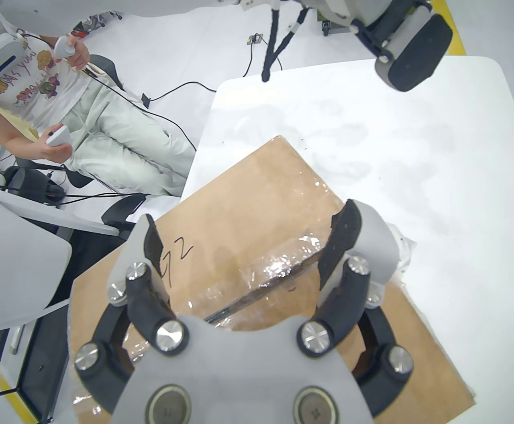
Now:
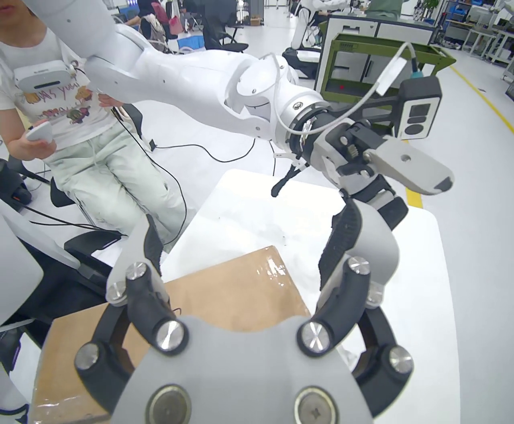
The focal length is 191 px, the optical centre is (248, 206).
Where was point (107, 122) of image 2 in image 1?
[81, 84]
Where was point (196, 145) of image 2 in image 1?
[190, 82]
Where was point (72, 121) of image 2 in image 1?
[47, 95]
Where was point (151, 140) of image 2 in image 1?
[143, 94]
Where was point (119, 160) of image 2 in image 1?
[110, 121]
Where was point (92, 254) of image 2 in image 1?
[126, 220]
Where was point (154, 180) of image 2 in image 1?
[152, 129]
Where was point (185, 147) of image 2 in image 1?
[179, 89]
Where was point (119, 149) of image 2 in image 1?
[104, 108]
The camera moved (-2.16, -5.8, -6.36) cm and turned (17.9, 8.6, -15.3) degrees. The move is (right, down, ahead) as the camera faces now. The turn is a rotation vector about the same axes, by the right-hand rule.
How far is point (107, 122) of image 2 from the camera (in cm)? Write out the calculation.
Same point in image 1: (81, 84)
Lens distortion: too large to triangulate
Depth ≈ 78.1 cm
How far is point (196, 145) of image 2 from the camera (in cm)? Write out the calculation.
Same point in image 1: (190, 82)
Lens distortion: too large to triangulate
Depth ≈ 173.4 cm
